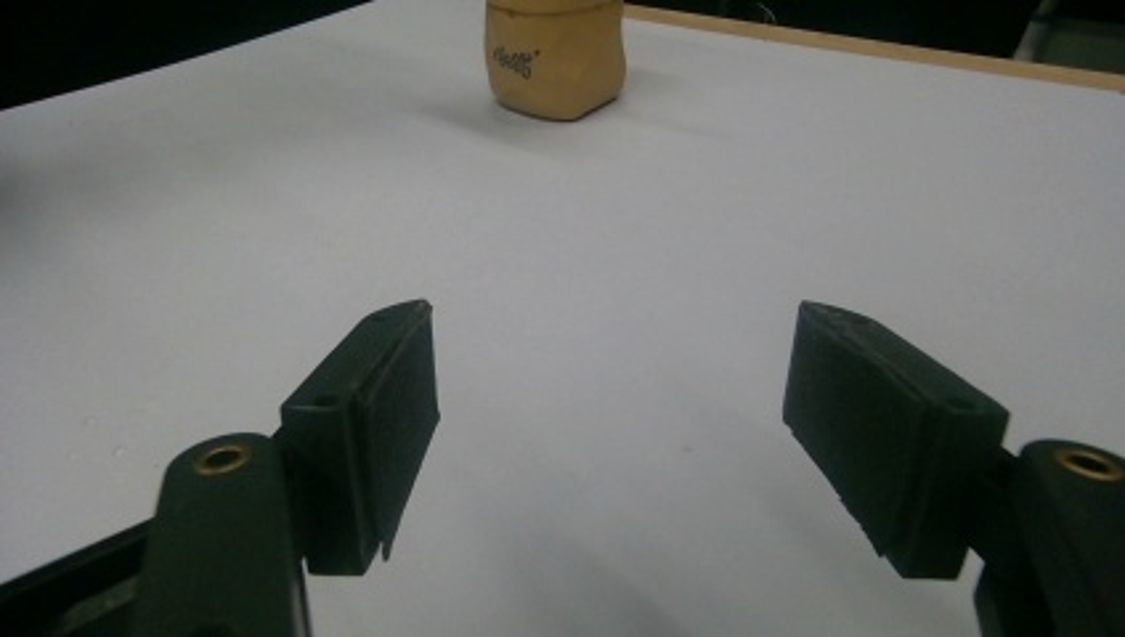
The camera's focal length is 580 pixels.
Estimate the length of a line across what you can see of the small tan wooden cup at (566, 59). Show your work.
Real size: about 7.9 cm
Endpoints: (486, 59), (624, 59)
Size in the image = 624 - 486 = 138 px
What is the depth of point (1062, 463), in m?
0.066
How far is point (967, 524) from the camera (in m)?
0.073
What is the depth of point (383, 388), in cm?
7.7
